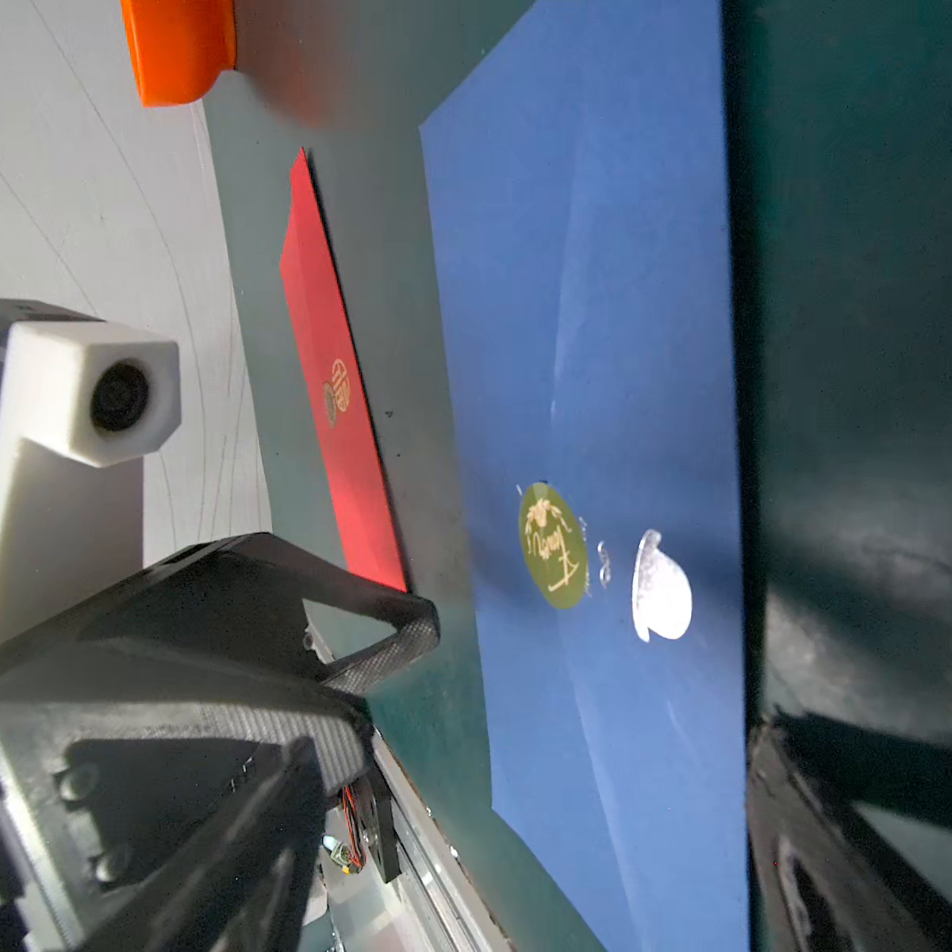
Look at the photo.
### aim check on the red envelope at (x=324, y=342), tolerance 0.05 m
No.

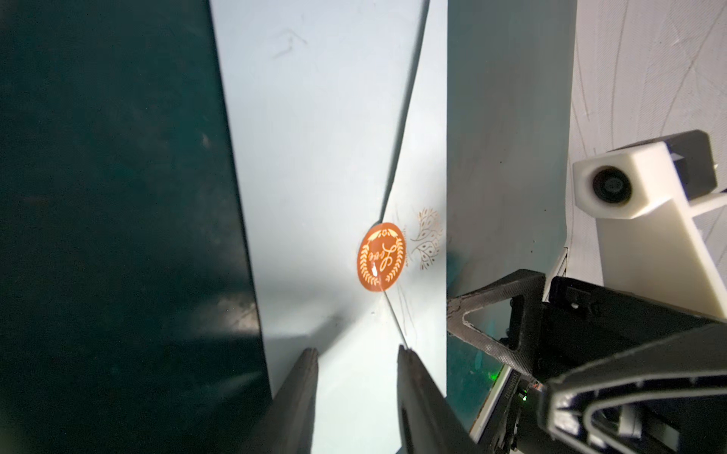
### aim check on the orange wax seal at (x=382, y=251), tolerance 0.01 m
No.

